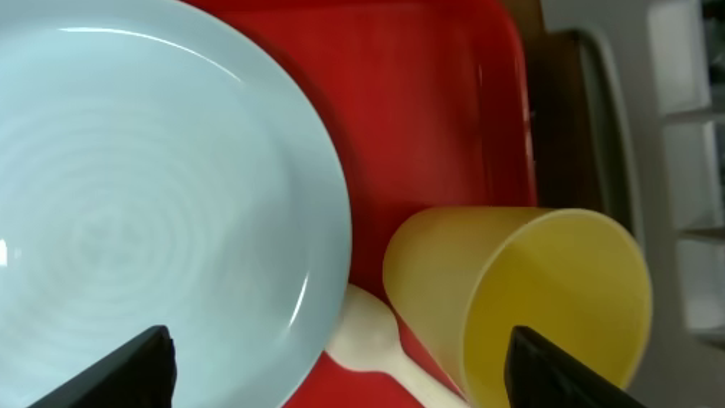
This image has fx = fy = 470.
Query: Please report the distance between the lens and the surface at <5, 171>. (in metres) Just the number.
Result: 0.169
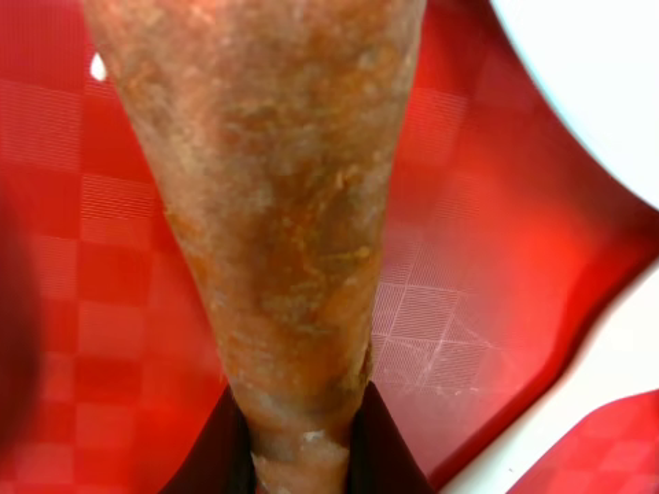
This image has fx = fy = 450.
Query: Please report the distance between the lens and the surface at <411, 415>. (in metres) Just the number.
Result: 0.108
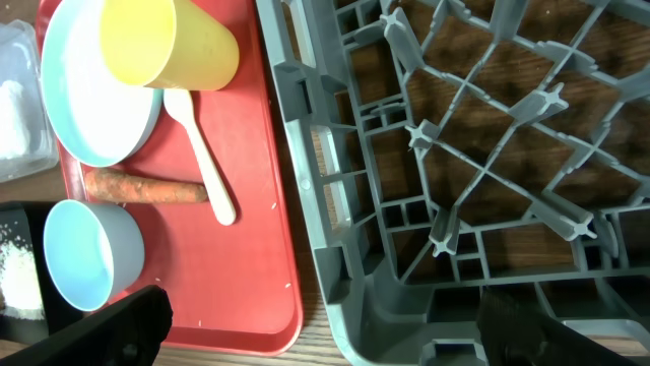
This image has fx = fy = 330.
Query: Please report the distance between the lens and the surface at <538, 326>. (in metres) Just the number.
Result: 0.069
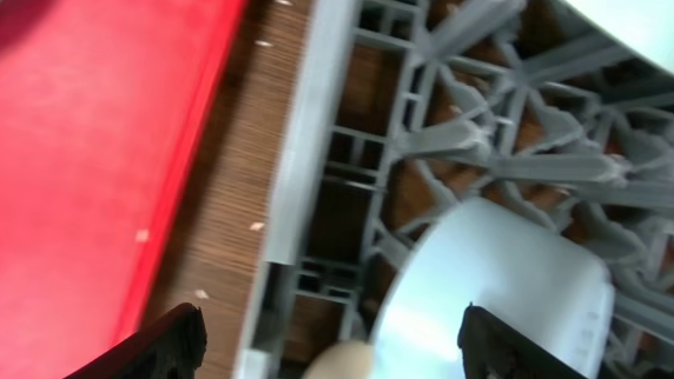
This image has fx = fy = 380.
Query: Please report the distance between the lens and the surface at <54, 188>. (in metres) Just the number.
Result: 0.204
